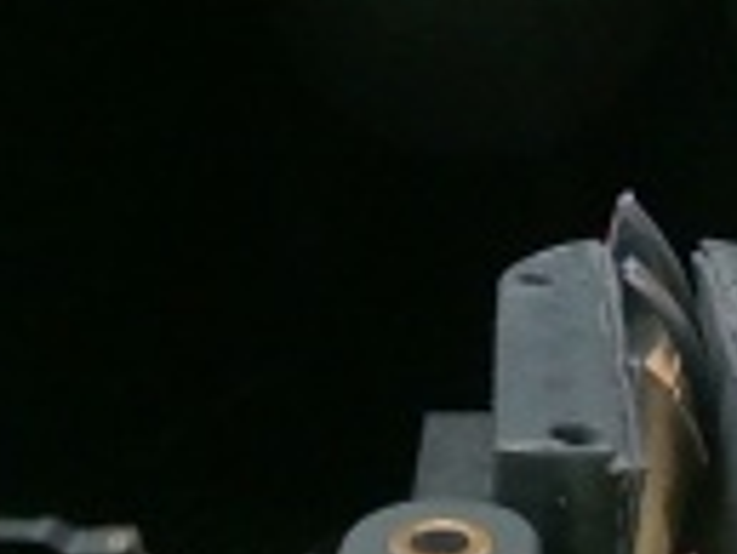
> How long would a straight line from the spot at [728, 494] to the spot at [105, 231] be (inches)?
approximately 54.2 inches
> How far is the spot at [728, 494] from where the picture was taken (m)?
approximately 0.086 metres
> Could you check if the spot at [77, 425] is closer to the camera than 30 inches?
no
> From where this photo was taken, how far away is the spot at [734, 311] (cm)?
approximately 9.1 centimetres
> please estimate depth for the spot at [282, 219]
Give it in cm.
approximately 151.7 centimetres
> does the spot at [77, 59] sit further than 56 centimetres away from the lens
yes
